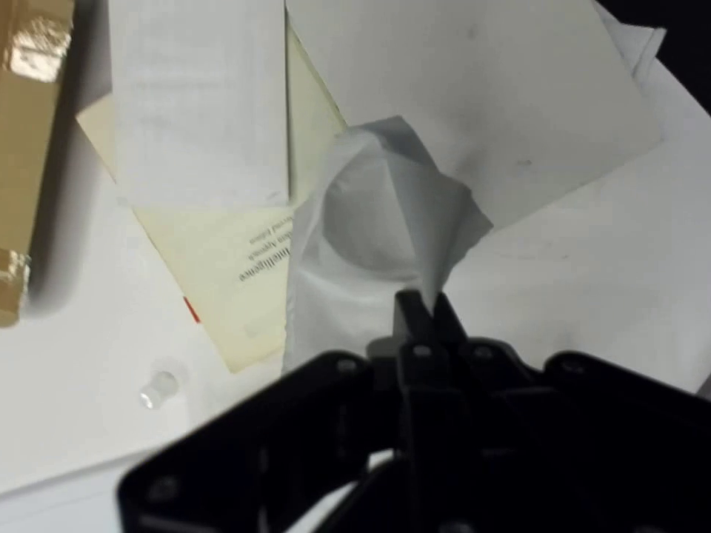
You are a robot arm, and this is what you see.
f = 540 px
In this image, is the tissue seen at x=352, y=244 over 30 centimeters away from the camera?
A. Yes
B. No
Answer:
B.
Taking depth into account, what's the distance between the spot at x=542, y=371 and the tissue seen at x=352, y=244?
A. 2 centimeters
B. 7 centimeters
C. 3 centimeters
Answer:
B.
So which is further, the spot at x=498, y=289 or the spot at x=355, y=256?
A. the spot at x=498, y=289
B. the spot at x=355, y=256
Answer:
A.
